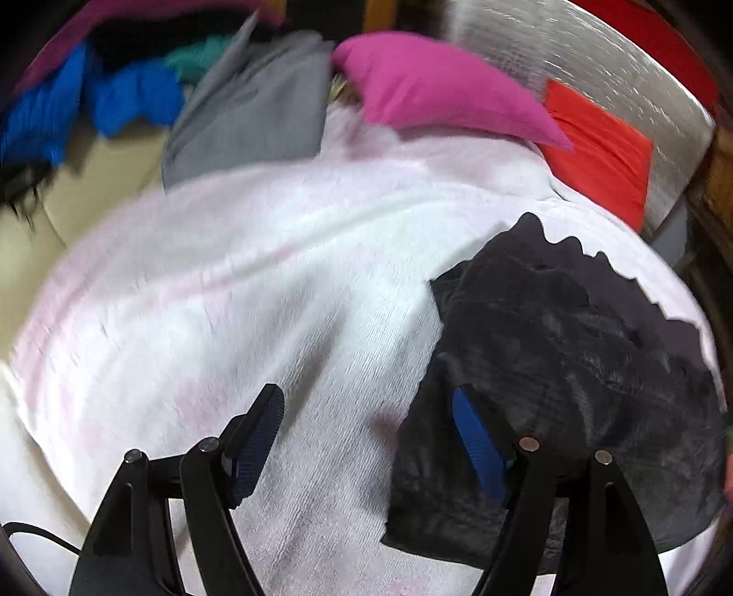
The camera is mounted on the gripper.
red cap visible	No.
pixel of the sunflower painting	Sunflower painting not found.
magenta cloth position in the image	(435, 87)
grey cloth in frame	Yes.
